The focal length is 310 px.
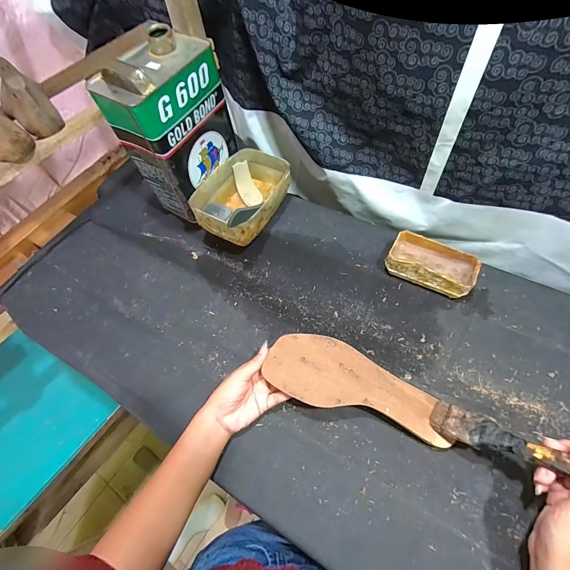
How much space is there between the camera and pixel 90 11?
2.289 ft

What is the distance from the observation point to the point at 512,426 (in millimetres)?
386

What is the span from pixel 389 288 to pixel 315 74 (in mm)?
450

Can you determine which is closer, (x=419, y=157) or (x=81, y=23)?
(x=419, y=157)

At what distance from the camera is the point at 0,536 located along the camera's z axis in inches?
23.65

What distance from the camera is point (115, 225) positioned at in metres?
0.629

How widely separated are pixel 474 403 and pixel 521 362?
98 millimetres

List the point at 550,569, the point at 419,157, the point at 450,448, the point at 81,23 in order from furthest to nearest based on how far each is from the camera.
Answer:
the point at 81,23 → the point at 419,157 → the point at 450,448 → the point at 550,569

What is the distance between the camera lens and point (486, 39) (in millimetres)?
424

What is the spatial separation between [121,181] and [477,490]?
0.800 m

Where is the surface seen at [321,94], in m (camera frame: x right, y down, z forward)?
(0.076, -0.391, 0.629)

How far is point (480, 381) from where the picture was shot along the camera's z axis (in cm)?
43.5

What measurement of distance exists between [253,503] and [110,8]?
1012mm

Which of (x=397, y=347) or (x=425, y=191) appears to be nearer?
(x=397, y=347)

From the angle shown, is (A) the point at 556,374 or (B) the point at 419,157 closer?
(A) the point at 556,374

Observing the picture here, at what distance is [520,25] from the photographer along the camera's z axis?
0.400 m

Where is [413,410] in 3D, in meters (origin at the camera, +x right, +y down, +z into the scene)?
(0.155, 0.150, 0.369)

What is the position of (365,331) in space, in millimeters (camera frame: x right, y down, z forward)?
(128, 73, 485)

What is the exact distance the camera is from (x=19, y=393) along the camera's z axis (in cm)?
73.5

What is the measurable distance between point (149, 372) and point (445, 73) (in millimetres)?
639

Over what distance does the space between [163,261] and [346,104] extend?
469 mm

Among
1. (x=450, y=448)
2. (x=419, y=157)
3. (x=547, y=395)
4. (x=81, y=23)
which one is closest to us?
(x=450, y=448)

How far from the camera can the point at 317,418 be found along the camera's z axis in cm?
39.9
